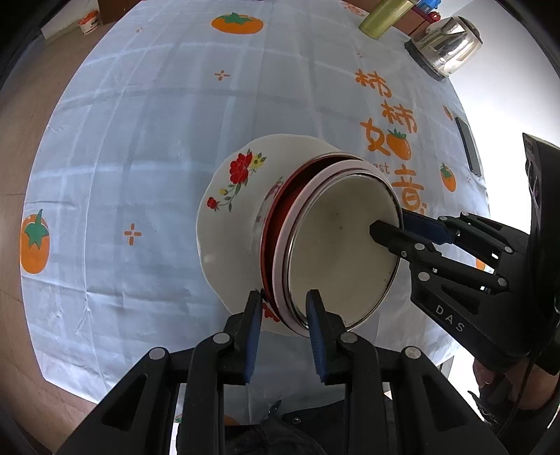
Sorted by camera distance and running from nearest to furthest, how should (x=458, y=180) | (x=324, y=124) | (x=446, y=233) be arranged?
(x=446, y=233)
(x=324, y=124)
(x=458, y=180)

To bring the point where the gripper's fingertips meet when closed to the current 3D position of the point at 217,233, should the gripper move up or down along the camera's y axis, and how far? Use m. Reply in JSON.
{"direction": "up", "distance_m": 0.040}

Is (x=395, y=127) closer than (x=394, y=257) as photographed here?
No

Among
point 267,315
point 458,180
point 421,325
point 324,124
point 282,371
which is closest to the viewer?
point 267,315

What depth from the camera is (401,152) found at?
273 mm

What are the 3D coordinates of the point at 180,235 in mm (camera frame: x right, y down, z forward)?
(-97, -5, 190)

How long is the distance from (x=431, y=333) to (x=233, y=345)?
366mm

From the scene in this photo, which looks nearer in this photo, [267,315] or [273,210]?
[273,210]

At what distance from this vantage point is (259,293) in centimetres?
11.5

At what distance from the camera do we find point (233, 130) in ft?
0.682

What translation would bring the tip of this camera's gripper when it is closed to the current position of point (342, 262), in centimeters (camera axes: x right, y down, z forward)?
(4.8, -1.8, 3.6)

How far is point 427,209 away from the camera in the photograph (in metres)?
0.281

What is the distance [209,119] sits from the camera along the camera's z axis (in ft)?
0.659

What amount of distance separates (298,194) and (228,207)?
8.8cm

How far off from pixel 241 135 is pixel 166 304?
0.627 ft

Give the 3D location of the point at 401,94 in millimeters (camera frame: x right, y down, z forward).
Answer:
(231, -283, 295)

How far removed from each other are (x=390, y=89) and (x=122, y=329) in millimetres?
537

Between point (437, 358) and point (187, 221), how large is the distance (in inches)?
18.59

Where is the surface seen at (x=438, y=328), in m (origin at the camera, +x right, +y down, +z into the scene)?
(0.278, 0.155, 0.286)

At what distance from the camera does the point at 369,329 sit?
241mm

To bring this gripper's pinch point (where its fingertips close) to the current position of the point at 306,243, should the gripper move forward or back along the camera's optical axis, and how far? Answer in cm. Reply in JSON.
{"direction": "forward", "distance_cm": 3.2}

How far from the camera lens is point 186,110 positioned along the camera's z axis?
19.4 cm

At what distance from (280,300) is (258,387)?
0.164 metres

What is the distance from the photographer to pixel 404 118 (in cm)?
28.6

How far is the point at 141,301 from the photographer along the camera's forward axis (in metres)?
0.175

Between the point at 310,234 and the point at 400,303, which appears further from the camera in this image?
the point at 400,303

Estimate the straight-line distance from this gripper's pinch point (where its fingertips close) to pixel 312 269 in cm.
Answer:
4.2
